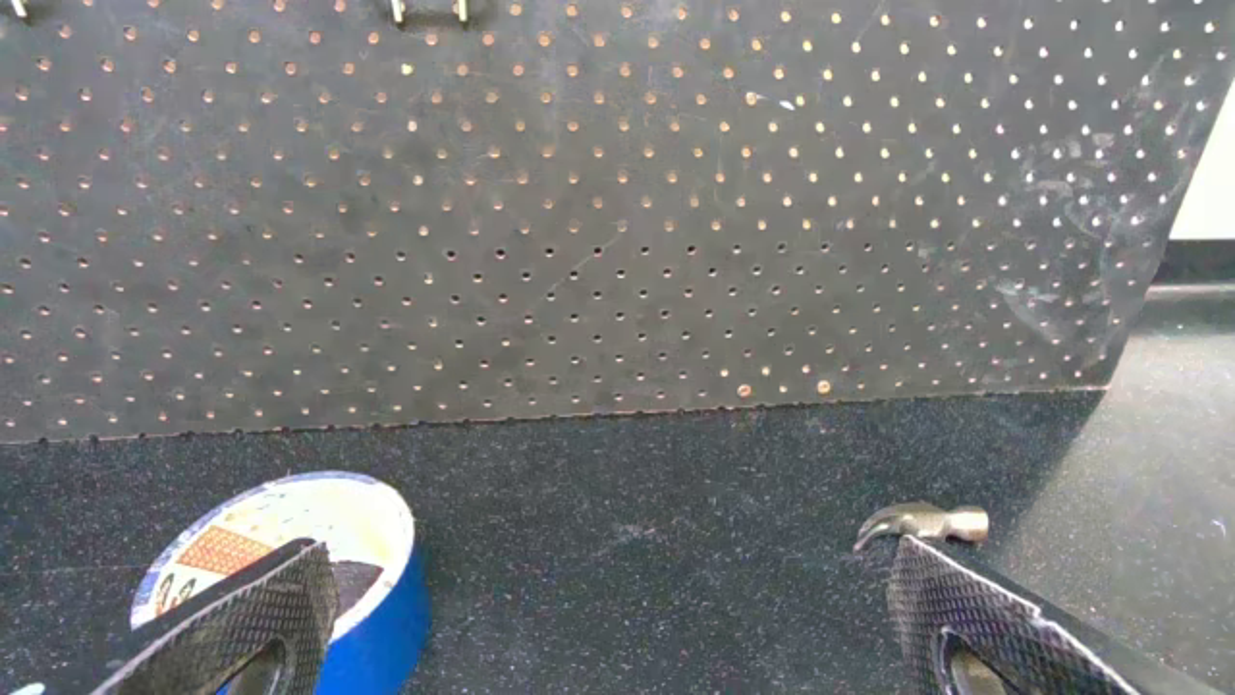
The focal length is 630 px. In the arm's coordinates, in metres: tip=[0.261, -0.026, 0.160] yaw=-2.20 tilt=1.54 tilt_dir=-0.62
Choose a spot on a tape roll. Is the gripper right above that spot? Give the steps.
Tape roll: at (371, 528)
Where the gripper would land: below the image
Offset right in the image ≈ -0.104 m
Offset up in the image ≈ 0.123 m
Image right, in the arm's axes = (cos(yaw), sin(yaw)) = (cos(-2.20), sin(-2.20)) = (-0.589, -0.808)
Image up, in the arm's axes = (-sin(yaw), cos(yaw)) = (0.808, -0.589)
Move = offset right × image right + offset up × image up = -0.104 × (-0.589, -0.808) + 0.123 × (0.808, -0.589) = (0.161, 0.012) m
New position = tip + move = (0.261, -0.026) + (0.161, 0.012) = (0.422, -0.014) m
Length of the move = √(0.161² + 0.012²) = 0.161 m
Lined up (within 0.02 m)? 0.161 ≥ 0.02, so no
